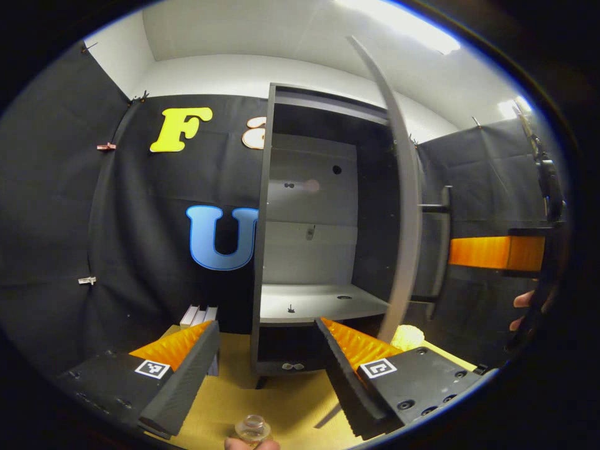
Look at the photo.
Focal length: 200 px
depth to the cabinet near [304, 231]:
69 centimeters
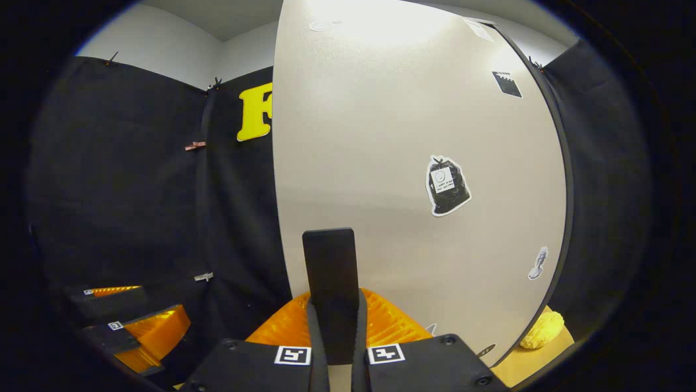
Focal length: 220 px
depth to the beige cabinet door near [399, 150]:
15 centimeters
